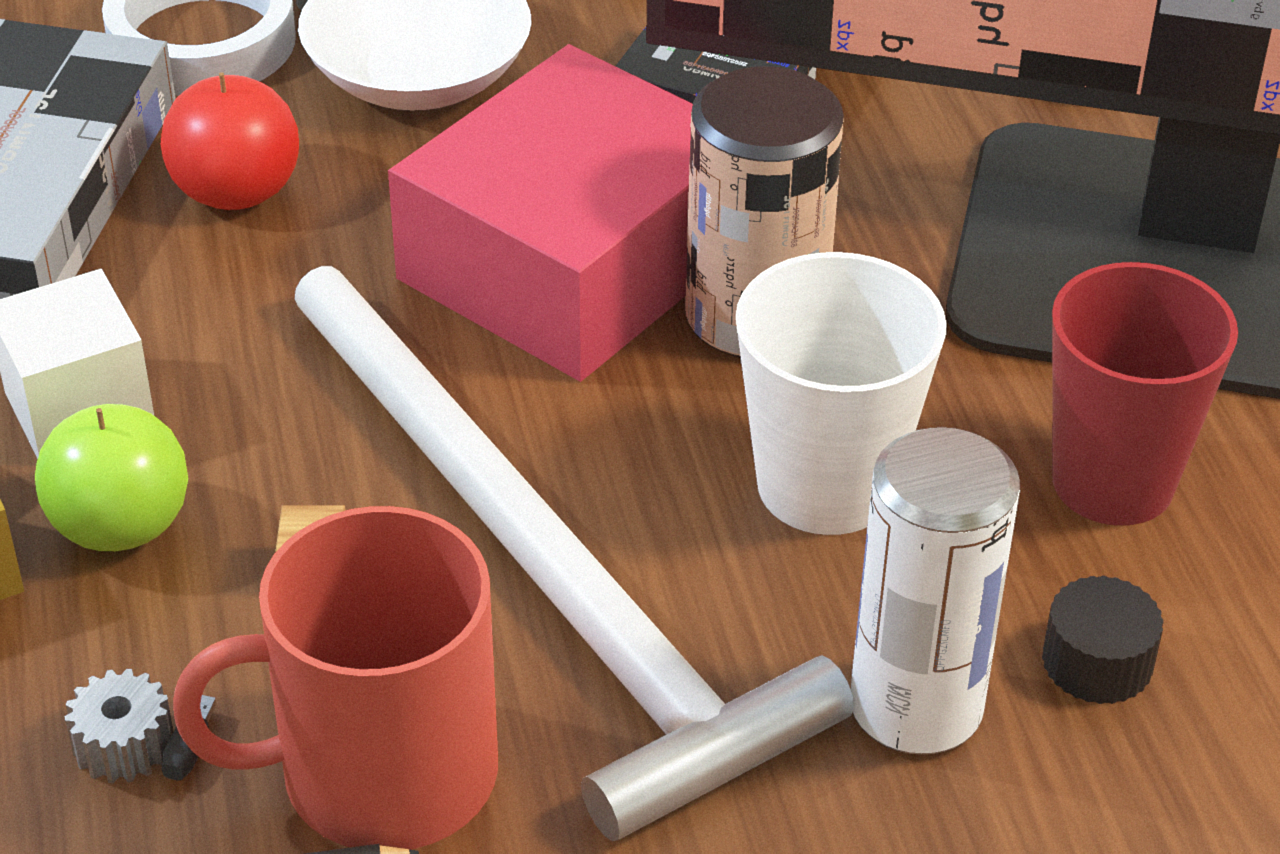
i need the depth for the mug near column 369, row 725
(A) 0.52 meters
(B) 0.90 meters
(B)
Which is the far one, the can near column 932, row 588 or pixel column 871, row 285?
(A) pixel column 871, row 285
(B) the can near column 932, row 588
(A)
The cap near column 1102, row 639 is how far from the camera?
(A) 0.63 meters
(B) 0.99 meters
(B)
Quick one: depth of pixel column 1083, row 158?
(A) 1.25 meters
(B) 0.63 meters
(A)
Looking at this photo, what's the depth of pixel column 419, row 96?
(A) 1.25 meters
(B) 2.22 meters
(A)
I'm trying to tell which is farther from the camera, pixel column 95, row 360 or pixel column 978, row 616.
(A) pixel column 978, row 616
(B) pixel column 95, row 360
(B)
What's the distance from my viewpoint to pixel column 988, row 618?
(A) 2.04 meters
(B) 0.94 meters
(B)
Pixel column 826, row 527 — depth?
(A) 0.50 meters
(B) 1.07 meters
(B)
